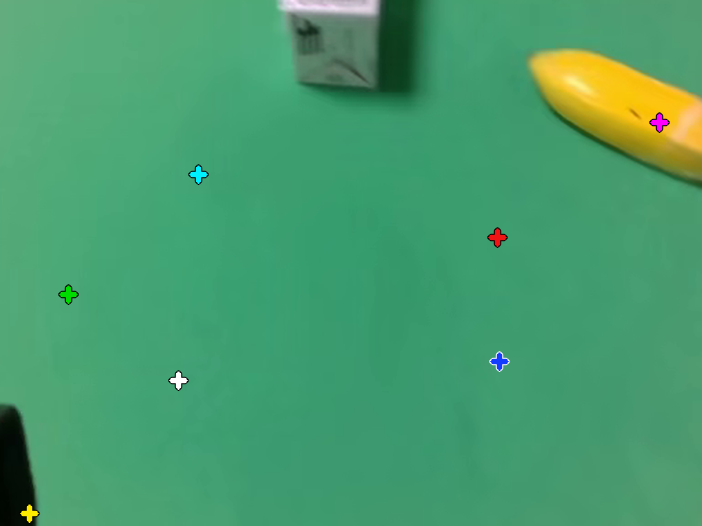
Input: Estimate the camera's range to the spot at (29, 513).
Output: 12.5 centimetres, roughly.
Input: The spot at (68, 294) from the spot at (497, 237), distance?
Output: ~19.9 centimetres
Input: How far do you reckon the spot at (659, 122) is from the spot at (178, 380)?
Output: It's about 24.7 centimetres.
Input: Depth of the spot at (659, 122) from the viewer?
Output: Around 38.7 centimetres.
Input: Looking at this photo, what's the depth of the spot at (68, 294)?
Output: The camera is 37.9 centimetres from the spot at (68, 294).
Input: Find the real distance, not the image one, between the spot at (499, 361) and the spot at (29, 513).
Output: The distance is about 27.5 centimetres.
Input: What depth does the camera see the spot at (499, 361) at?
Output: Maybe 37.6 centimetres.
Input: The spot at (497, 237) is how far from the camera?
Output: Somewhere near 39.5 centimetres.
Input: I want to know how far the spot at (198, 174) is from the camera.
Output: That's 40.1 centimetres.
